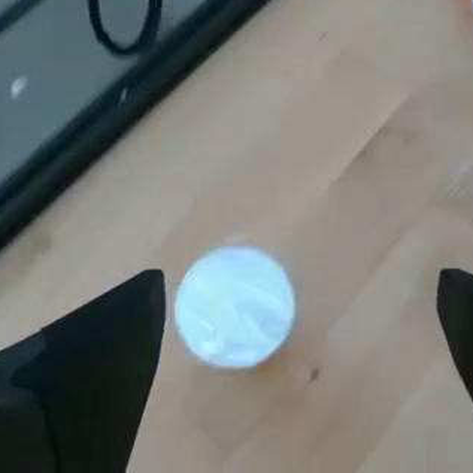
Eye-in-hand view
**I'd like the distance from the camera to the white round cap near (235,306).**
7.0 inches

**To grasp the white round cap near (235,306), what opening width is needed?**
1.7 inches

